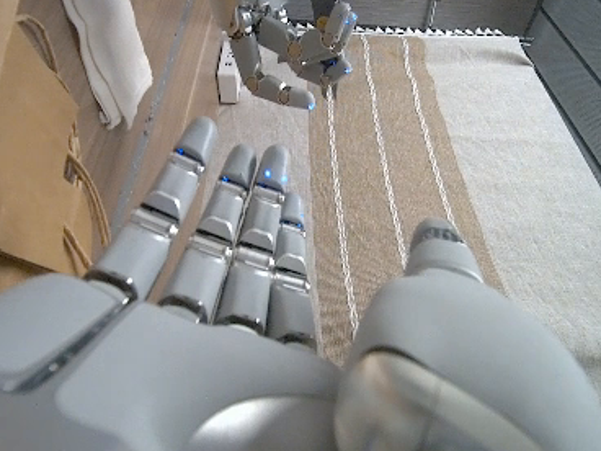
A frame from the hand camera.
camera to the point at (25, 276) distance pls
Answer: 20.6 cm
Between the point at (500, 13) and the point at (22, 30), which is further from where the shot was taken?
Answer: The point at (500, 13)
Report the depth value at the point at (304, 141).
Answer: 82.1 cm
Distance between the point at (22, 30) and the point at (25, 276) please
Answer: 14.3 cm
